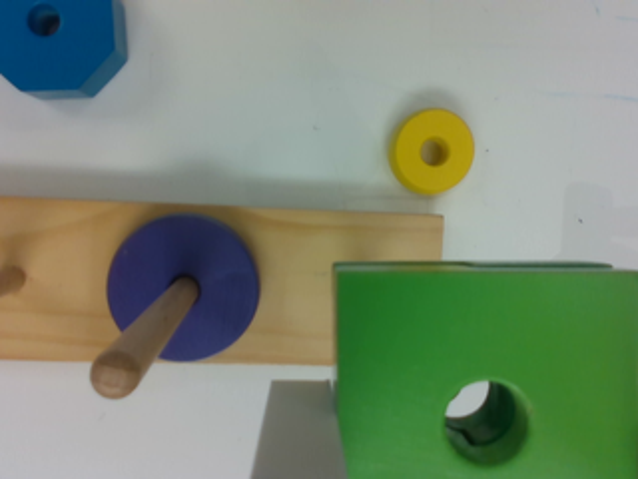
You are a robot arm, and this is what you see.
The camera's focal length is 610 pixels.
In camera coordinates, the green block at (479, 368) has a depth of 4.2 in.
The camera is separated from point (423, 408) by 4.3 in.
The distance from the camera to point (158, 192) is 13.6 in.
